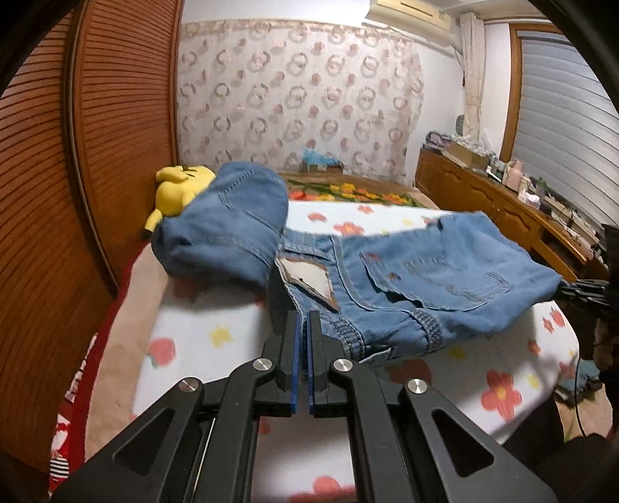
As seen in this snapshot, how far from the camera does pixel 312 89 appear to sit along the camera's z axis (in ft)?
4.975

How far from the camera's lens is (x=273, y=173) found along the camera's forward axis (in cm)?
38.6

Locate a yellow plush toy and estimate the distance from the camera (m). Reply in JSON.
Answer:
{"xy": [180, 186], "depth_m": 0.762}

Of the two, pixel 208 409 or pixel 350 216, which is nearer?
pixel 208 409

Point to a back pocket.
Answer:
[437,279]

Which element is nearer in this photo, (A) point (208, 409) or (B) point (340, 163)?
(A) point (208, 409)

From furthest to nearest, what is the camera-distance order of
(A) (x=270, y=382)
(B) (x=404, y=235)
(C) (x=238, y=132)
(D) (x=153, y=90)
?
1. (C) (x=238, y=132)
2. (D) (x=153, y=90)
3. (B) (x=404, y=235)
4. (A) (x=270, y=382)

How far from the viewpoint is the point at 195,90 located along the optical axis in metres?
1.395

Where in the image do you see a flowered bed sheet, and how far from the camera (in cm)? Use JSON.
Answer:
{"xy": [201, 337], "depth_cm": 19.6}

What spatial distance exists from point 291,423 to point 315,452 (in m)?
0.029

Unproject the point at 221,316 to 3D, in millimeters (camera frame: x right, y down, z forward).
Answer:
(-78, 54, 218)

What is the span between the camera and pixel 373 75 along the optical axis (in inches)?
56.81

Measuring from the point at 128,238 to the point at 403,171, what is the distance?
209.4 cm

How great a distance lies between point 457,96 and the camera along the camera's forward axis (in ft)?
4.873

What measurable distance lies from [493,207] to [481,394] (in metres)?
1.480

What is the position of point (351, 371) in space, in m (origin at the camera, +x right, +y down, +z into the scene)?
(0.016, 0.038, 0.074)

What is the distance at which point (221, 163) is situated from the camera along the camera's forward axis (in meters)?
1.786

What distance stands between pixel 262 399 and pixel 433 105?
2377 mm

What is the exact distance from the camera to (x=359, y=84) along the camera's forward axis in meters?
1.496

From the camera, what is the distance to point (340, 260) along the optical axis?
0.250m
